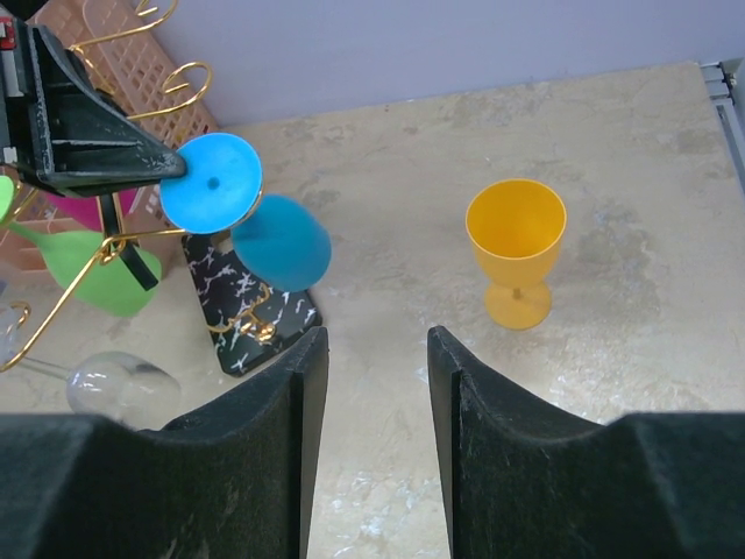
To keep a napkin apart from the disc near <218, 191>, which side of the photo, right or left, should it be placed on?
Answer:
right
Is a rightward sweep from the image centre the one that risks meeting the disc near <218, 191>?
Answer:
no
